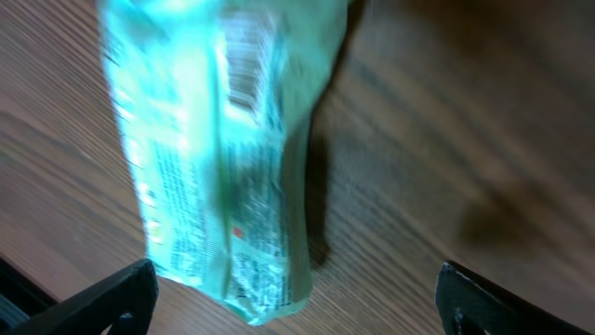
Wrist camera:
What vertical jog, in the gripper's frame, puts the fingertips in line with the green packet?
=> up by 6.2 centimetres
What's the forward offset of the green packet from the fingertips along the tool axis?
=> 1.2 centimetres
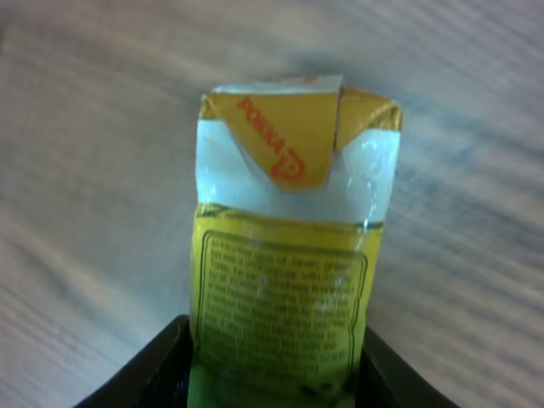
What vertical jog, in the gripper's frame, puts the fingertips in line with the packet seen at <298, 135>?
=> up by 5.3 centimetres
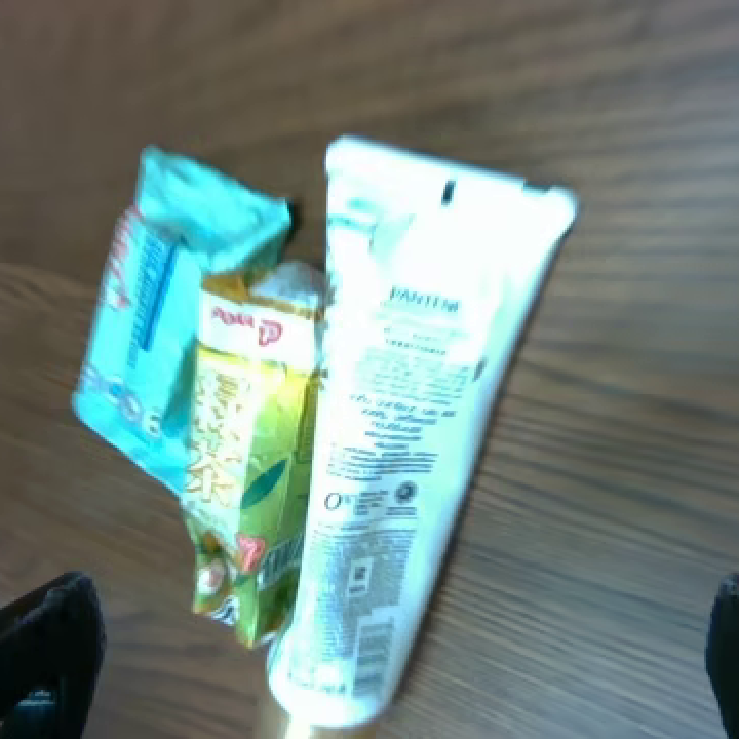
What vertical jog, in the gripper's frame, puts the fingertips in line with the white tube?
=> up by 2.6 centimetres
